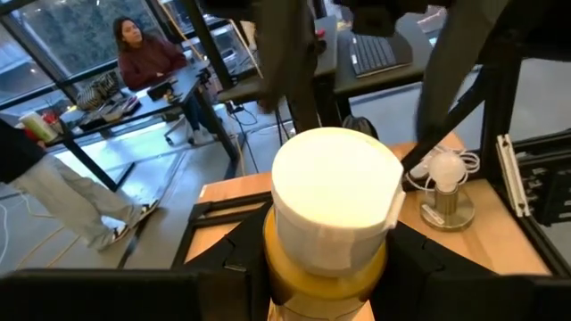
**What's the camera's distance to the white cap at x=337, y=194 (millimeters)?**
55 millimetres or so.

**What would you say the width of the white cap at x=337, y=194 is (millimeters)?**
26 millimetres, roughly.

